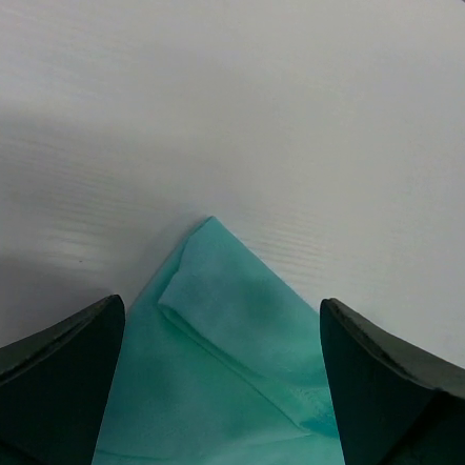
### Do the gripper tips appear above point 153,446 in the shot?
Yes

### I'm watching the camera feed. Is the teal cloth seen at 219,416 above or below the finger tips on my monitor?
Below

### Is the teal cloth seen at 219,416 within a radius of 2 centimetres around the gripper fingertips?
No

